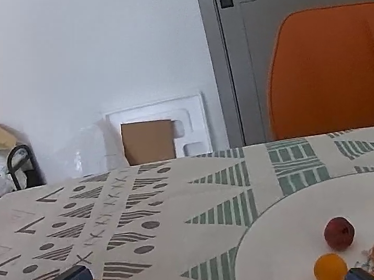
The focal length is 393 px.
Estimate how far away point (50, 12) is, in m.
1.553
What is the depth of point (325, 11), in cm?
71.6
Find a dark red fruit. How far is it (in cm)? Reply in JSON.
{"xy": [339, 234], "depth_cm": 28.5}
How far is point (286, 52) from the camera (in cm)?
68.6
